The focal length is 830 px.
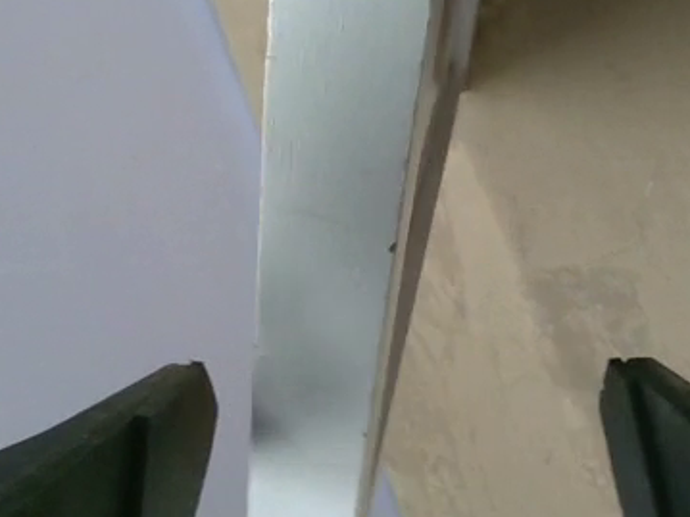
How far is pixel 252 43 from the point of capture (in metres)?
0.61

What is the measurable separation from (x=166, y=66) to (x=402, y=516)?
39.2cm

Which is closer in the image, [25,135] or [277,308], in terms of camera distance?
[277,308]

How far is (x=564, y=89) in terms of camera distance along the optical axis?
0.39 meters

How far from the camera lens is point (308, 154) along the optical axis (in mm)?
90

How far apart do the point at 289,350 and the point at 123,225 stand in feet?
1.73

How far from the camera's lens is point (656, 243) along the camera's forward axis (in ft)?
1.23

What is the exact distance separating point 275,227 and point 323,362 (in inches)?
0.77

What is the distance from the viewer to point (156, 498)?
0.12 metres

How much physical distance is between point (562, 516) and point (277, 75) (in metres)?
0.46

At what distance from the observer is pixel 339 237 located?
3.74 inches

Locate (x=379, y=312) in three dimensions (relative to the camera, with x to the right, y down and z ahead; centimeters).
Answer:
(0.4, 0.6, 10.0)

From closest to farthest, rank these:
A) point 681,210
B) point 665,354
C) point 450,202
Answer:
point 681,210, point 665,354, point 450,202

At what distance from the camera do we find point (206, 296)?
631 mm

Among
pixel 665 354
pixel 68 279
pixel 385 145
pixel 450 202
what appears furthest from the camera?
pixel 68 279

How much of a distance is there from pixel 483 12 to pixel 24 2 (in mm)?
346

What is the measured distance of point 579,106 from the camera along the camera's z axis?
38.7 cm

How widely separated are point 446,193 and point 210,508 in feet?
0.95

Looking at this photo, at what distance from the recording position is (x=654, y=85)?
35.0cm

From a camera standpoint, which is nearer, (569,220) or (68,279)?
(569,220)

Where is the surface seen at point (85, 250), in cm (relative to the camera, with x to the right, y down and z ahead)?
(-17.5, -0.6, 59.2)

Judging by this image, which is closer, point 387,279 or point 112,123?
point 387,279

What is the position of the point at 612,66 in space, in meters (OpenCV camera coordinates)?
(0.123, -0.088, 0.365)
